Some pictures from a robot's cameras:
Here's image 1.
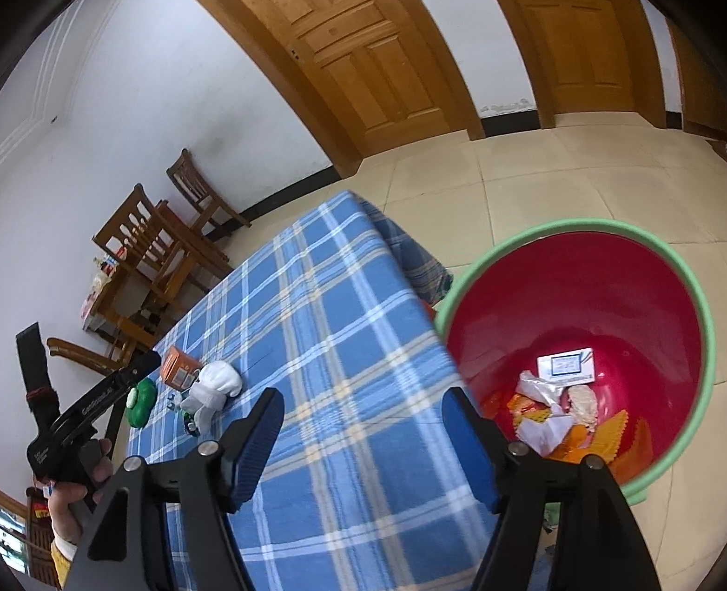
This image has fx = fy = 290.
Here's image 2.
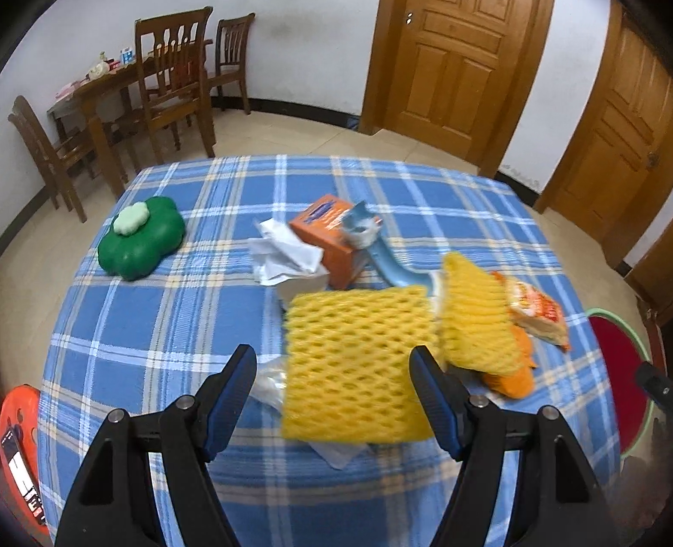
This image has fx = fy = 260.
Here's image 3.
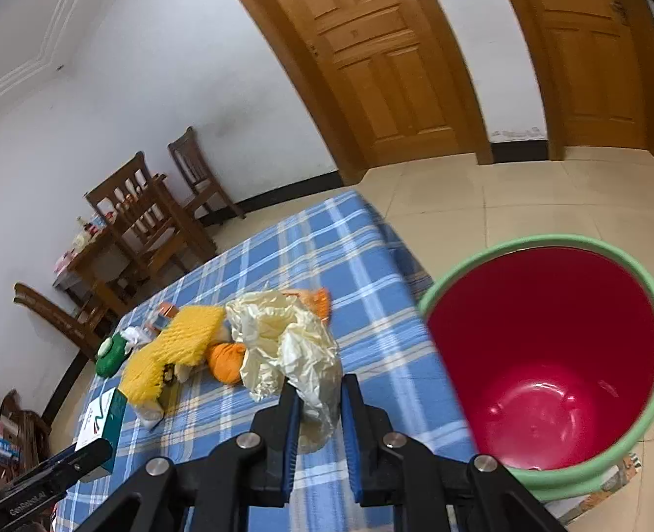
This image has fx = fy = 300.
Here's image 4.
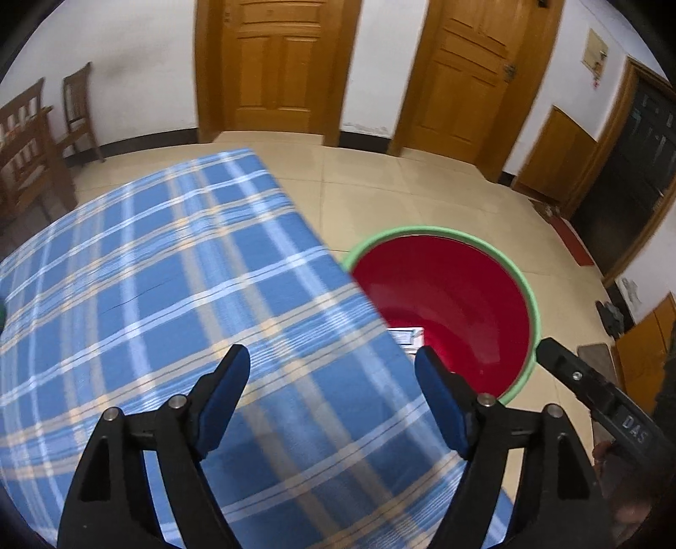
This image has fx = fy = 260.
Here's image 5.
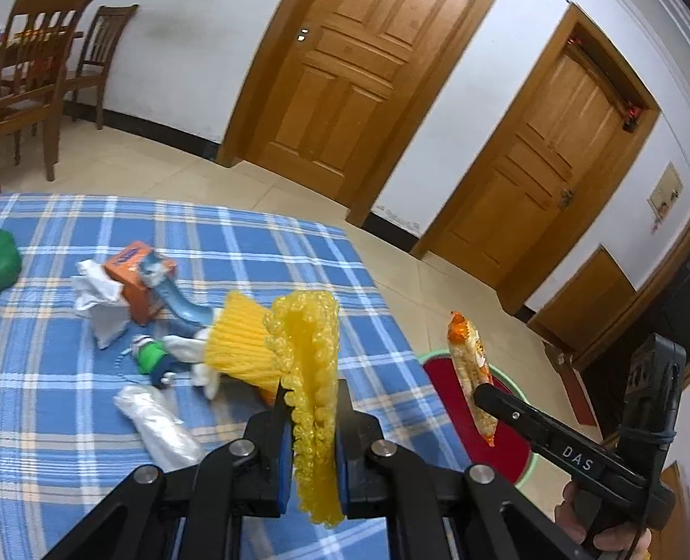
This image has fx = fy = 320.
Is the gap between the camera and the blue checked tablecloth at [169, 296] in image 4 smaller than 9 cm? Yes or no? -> no
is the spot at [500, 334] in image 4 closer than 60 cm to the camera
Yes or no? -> yes
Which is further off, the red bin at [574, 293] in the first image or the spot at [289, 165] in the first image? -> the spot at [289, 165] in the first image
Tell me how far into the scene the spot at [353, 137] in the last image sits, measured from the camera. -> 181.9 cm
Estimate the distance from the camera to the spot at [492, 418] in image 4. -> 6.1 cm
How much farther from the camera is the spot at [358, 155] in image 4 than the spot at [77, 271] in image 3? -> 39.2 cm
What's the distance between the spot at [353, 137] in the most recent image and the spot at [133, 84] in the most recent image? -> 151.4 cm
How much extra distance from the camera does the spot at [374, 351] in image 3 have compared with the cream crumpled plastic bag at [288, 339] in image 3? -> 10.5 cm
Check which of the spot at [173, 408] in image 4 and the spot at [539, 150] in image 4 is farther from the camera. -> the spot at [539, 150] in image 4
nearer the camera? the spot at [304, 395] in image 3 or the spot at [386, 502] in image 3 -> the spot at [386, 502] in image 3
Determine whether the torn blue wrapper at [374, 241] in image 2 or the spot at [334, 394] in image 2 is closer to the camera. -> the spot at [334, 394] in image 2
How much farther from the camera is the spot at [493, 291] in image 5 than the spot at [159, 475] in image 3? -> 225.7 cm
